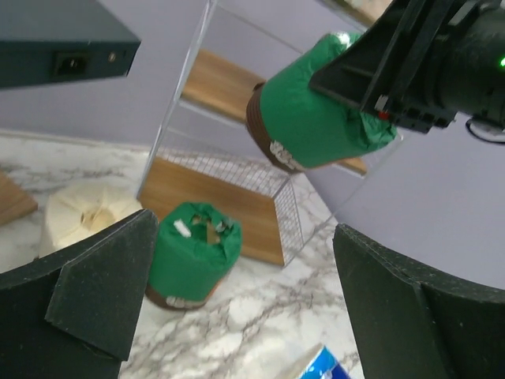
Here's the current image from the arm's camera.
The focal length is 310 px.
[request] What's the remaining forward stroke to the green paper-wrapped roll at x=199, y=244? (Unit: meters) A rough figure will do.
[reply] 0.12 m
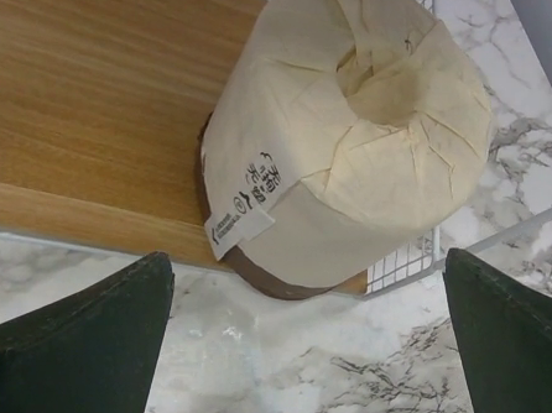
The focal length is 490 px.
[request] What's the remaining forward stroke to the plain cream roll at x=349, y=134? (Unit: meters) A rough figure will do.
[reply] 0.05 m
